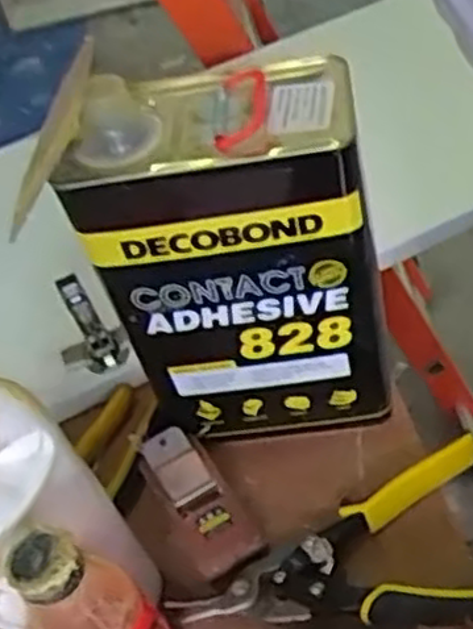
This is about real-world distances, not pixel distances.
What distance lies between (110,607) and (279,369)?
0.683ft

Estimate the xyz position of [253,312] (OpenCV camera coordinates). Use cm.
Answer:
(1.2, 0.0, 52.7)

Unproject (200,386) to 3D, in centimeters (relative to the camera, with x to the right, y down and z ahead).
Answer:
(-2.2, 4.9, 57.9)

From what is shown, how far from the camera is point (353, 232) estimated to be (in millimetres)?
488

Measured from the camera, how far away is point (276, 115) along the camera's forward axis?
477 mm

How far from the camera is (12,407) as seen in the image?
41.1 cm

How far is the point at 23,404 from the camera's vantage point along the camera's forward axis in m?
0.417

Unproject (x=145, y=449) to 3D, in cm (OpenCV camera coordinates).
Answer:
(-6.0, 9.2, 58.6)

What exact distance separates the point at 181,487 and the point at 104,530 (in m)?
0.100

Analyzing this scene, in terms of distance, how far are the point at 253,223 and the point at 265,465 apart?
0.691 feet

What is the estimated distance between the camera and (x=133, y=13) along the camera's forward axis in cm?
255.3

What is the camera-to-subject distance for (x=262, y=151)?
1.517 ft

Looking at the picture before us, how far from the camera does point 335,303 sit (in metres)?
0.521

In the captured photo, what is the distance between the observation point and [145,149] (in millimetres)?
482

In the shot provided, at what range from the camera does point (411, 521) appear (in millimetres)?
558

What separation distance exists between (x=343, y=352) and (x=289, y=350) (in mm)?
35
